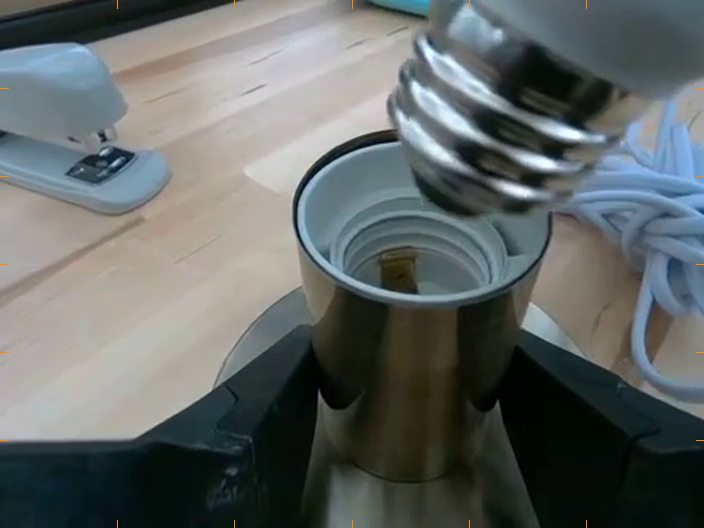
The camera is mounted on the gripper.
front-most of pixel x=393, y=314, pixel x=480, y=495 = pixel x=393, y=314
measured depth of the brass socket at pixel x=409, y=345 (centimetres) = 7.1
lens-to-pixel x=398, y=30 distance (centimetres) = 33.8
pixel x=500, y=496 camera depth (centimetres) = 10.3
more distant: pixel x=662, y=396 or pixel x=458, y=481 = pixel x=662, y=396
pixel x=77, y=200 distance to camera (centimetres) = 19.0
